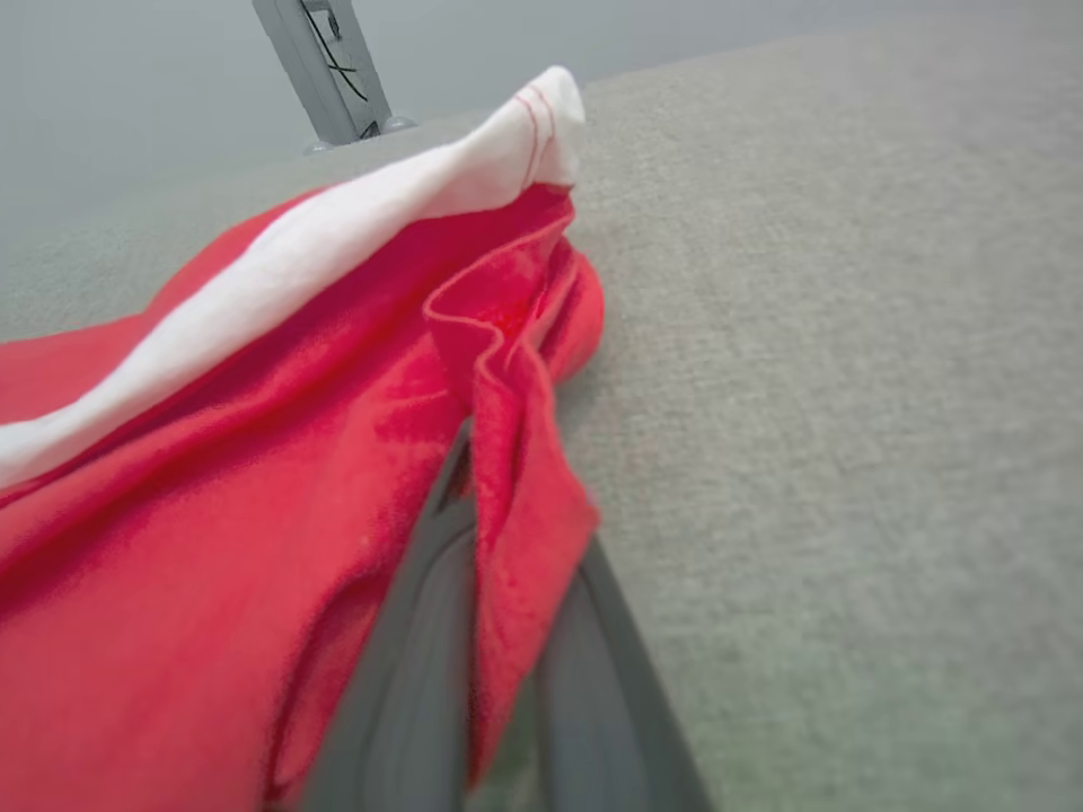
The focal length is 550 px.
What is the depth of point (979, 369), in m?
0.109
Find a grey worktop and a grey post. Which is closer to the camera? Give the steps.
Grey worktop: pixel (919, 395), depth ≈ 10.8 cm
Grey post: pixel (322, 56), depth ≈ 49.9 cm
Depths: 10.8 < 49.9
Answer: grey worktop
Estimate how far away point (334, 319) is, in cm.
12.1
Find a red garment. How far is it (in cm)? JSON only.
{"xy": [131, 543], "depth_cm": 11.1}
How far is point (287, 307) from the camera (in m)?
0.112
